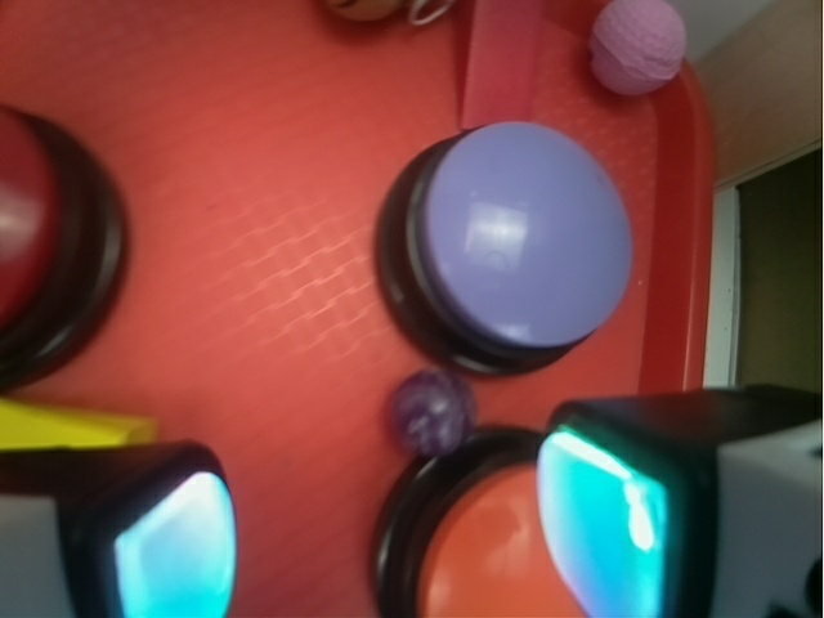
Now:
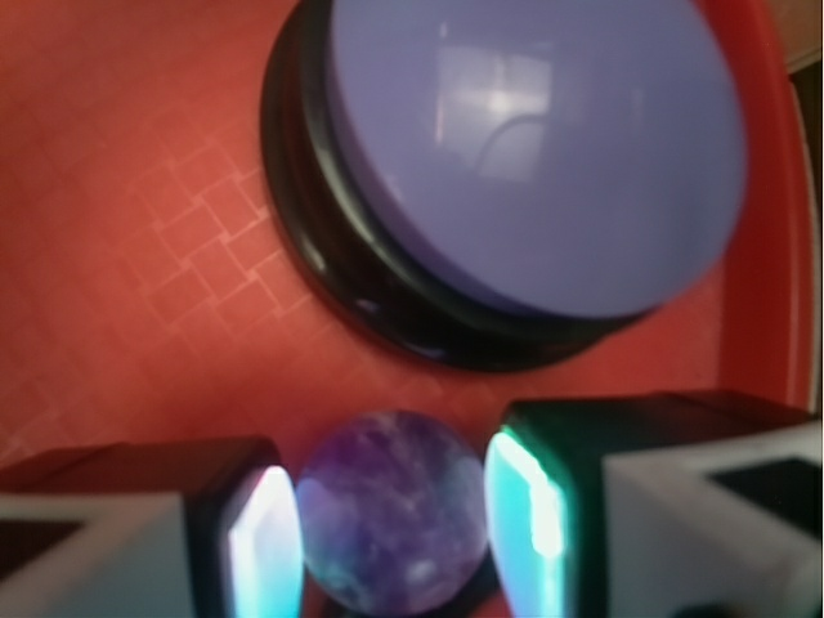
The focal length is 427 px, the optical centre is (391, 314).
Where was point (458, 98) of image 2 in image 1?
[478, 228]
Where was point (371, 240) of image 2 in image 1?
[431, 298]
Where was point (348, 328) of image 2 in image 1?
[406, 345]
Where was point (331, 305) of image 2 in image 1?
[397, 330]
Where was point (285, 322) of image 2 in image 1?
[370, 337]
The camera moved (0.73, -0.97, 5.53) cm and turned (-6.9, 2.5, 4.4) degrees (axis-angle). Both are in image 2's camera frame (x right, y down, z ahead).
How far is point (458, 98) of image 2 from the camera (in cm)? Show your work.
Same point in image 1: (478, 228)
Lens distortion: small
With the camera's turn undone = (478, 228) rotated by (6.9, -2.5, -4.4) degrees = (452, 168)
Parallax in y = 168 - 98 = 70 px
Pixels from centre = 168 - 314 = -146 px
Depth = (focal length * move down - pixels from centre * move ahead) / parallax = (427 * (-0.97) - (-146) * 5.53) / 70 = (-414.19 - (-807.38)) / 70 = 393.19 / 70 = 5.6 cm
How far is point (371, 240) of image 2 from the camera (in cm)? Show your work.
Same point in image 1: (431, 298)
Lens distortion: small
With the camera's turn undone = (431, 298) rotated by (6.9, -2.5, -4.4) degrees = (409, 244)
Parallax in x = 409 - 371 = 38 px
Pixels from centre = 409 - 391 = 18 px
Depth = (focal length * move right - pixels from centre * move ahead) / parallax = (427 * 0.73 - 18 * 5.53) / 38 = (311.71 - 99.54) / 38 = 212.17 / 38 = 5.6 cm
